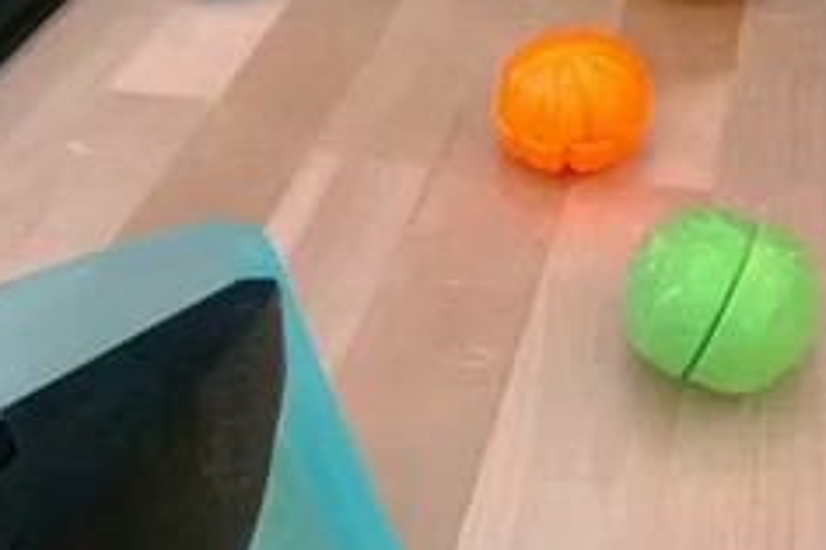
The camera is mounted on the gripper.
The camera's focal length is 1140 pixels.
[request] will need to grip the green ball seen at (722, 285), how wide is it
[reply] About 1.9 in.
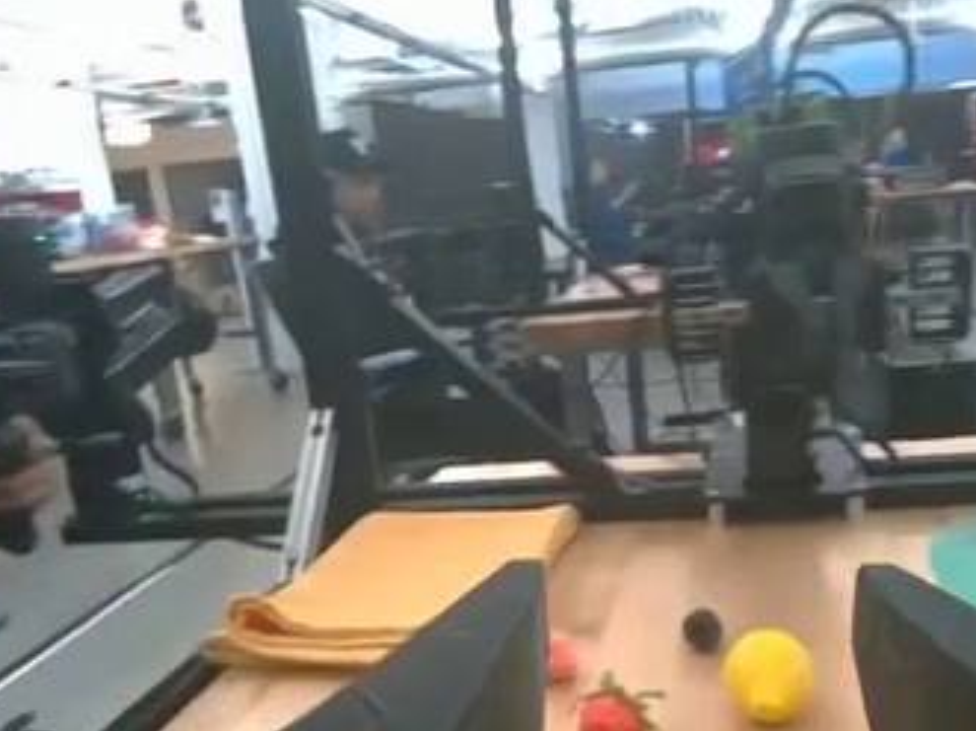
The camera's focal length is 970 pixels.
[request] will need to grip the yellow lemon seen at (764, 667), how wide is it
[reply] About 1.6 in.
